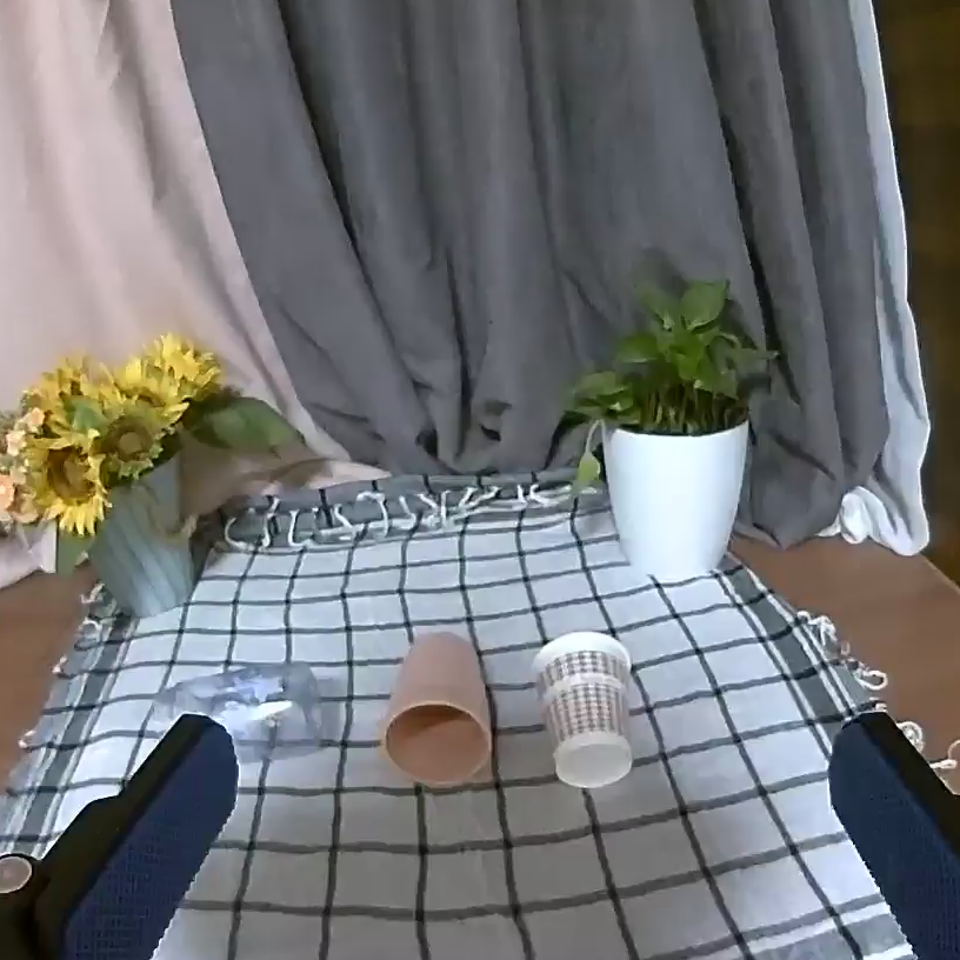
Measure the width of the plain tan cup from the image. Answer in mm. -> 68 mm.
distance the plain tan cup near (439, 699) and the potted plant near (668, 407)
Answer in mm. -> 347 mm.
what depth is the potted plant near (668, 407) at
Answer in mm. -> 656 mm.
